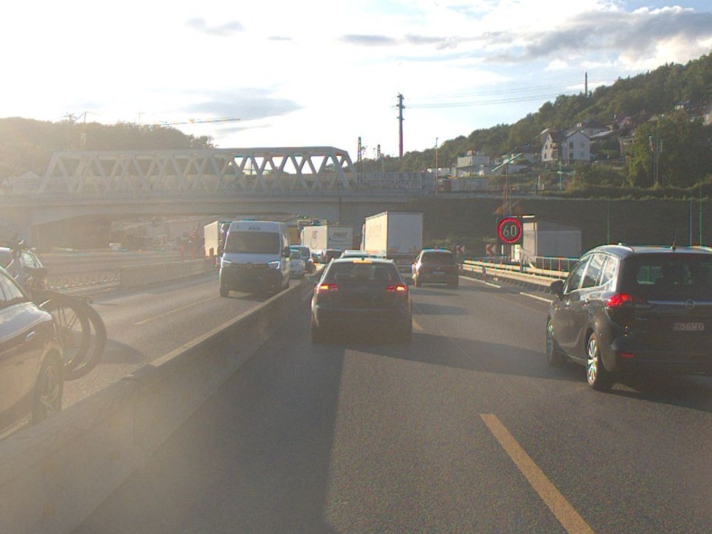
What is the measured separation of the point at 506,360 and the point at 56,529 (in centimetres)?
1108

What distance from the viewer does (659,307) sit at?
451 inches

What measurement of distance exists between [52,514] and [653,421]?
21.1 ft

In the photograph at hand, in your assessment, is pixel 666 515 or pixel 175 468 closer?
pixel 666 515

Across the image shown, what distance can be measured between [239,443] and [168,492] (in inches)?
71.4

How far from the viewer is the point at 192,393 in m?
10.1

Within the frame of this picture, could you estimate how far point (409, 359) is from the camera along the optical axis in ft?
52.1

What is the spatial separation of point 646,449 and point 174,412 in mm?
3913

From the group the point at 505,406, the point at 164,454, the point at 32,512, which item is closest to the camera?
the point at 32,512

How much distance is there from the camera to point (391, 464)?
8.00m

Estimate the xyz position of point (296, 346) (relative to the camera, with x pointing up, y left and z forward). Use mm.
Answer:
(-1256, 985, 18030)

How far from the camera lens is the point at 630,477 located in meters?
7.53

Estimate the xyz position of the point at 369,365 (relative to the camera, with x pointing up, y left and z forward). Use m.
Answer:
(-1.29, -0.18, 14.98)

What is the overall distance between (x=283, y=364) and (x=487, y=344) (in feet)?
16.1

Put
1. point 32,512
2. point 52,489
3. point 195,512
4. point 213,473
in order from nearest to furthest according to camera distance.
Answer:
point 32,512 → point 52,489 → point 195,512 → point 213,473

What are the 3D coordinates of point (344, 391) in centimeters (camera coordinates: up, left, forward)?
(-133, 12, 1224)

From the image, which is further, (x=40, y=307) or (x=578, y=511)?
(x=40, y=307)

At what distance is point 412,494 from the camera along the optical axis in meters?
6.99

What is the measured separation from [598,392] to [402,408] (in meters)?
2.74

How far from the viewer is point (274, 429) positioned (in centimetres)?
955

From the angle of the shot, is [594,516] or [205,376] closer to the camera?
[594,516]

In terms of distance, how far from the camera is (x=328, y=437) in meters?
9.16

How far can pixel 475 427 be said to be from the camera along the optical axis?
384 inches
